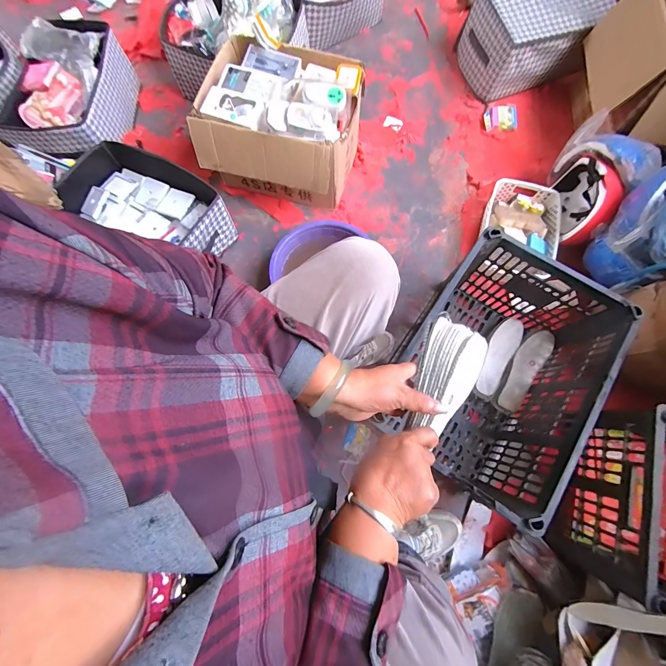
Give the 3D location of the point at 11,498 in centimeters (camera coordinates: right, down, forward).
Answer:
(-11.2, 5.8, 10.8)

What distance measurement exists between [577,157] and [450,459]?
0.922 meters

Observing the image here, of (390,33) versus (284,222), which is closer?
(284,222)

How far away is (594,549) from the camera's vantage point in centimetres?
64.4

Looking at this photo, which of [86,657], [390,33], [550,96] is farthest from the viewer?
[390,33]

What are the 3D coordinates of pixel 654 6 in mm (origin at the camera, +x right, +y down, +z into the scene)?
(841, -854, 809)

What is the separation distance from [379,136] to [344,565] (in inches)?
47.34

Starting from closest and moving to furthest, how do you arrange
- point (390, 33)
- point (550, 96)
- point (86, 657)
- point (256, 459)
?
1. point (86, 657)
2. point (256, 459)
3. point (550, 96)
4. point (390, 33)

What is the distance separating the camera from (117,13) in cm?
133.6

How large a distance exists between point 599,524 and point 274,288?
815 millimetres

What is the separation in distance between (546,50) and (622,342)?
3.322 feet

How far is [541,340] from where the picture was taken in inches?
32.11

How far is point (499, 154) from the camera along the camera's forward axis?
3.521 feet

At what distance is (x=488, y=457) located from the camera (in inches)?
30.90

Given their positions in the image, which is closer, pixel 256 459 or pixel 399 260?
pixel 256 459

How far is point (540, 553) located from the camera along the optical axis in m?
0.678

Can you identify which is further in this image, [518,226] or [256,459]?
[518,226]

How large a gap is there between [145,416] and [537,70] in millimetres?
1531

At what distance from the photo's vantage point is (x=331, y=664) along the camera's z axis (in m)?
0.245

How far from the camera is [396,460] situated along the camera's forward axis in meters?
0.328

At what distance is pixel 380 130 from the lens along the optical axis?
1078mm

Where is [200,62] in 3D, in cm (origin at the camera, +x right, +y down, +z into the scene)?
(-43.9, -89.9, 102.7)

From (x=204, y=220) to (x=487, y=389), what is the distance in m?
0.859
